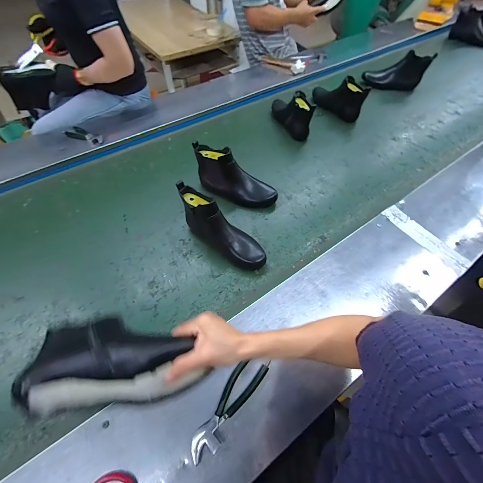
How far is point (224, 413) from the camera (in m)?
0.414
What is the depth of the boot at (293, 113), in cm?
92.5
